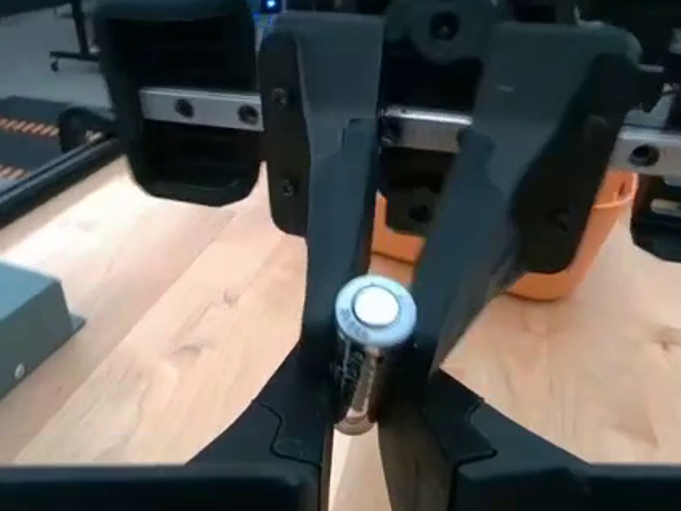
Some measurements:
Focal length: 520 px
Q1. What's the distance to pixel <433, 244> from the camera position? Report lengths in cm. Leave out the unit.
A1. 9.4

Q2. What's the distance to pixel <141, 236> from the camera position? Report lengths in cm. Leave out the unit.
A2. 40.4

Q3. What's the distance to pixel <492, 351> from the camera position? Report lengths in cm. Leave out the unit.
A3. 31.2

Q4. What's the distance to pixel <675, 399> from the camera position? Report lengths in cm. Leave out the unit.
A4. 28.8

Q5. What's the distance to pixel <314, 172> from the camera position? Report lengths in cm. Leave out the unit.
A5. 10.7

Q6. What's the distance to pixel <483, 167> from the camera position? Report lengths in cm. Leave out the unit.
A6. 10.5

Q7. Find the depth of pixel <263, 500>. Report lengths in cm. Leave out the unit.
A7. 3.4

